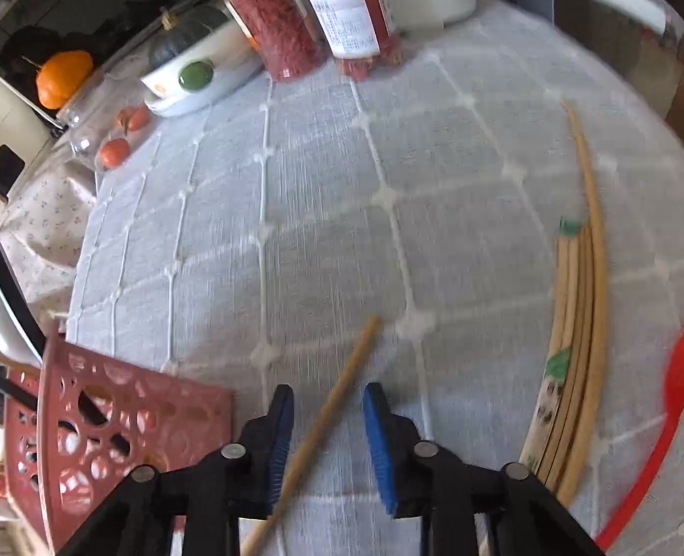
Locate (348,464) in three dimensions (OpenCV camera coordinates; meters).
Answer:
(0.003, 0.077, 0.110)

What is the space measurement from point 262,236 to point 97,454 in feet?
0.455

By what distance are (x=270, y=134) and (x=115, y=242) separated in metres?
0.176

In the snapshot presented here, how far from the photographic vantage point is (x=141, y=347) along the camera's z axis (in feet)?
0.564

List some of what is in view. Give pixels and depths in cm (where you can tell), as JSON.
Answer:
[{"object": "red plastic spoon", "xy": [683, 373]}, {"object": "basket", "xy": [94, 422], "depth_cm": 6.4}, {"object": "wooden chopstick", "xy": [329, 413], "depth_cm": 12.2}]

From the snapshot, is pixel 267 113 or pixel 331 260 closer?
pixel 331 260

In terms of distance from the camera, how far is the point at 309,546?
0.318 feet

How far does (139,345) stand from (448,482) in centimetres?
20.0

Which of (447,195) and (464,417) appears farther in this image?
(447,195)

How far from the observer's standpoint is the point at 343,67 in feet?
0.680

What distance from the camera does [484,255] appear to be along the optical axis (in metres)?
0.130

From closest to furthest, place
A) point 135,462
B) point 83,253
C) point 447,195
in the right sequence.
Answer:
1. point 135,462
2. point 447,195
3. point 83,253

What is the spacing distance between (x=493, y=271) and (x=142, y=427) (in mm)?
155

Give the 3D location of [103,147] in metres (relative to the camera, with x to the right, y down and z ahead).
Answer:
(-0.304, -0.183, 0.283)

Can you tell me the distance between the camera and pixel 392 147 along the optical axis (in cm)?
17.0

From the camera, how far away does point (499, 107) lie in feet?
0.527

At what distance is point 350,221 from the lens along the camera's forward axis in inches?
6.21

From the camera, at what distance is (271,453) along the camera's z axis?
0.249 ft
